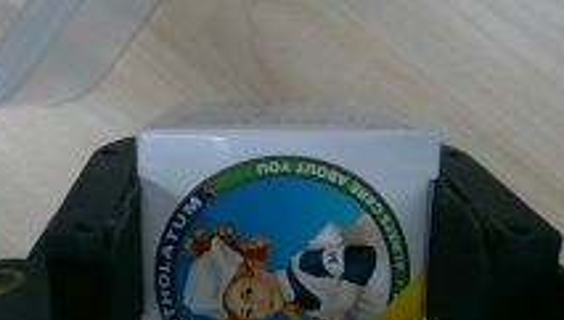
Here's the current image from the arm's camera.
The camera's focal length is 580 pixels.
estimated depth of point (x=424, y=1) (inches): 8
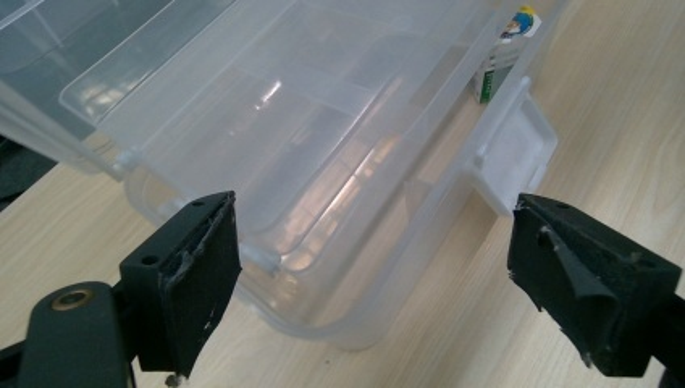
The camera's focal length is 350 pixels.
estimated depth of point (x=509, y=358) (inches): 9
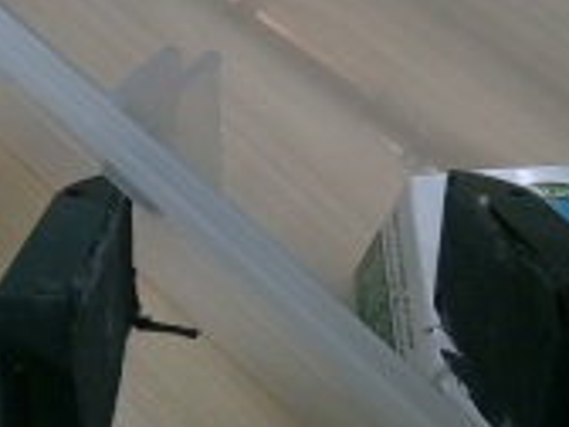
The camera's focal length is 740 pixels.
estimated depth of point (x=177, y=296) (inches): 7
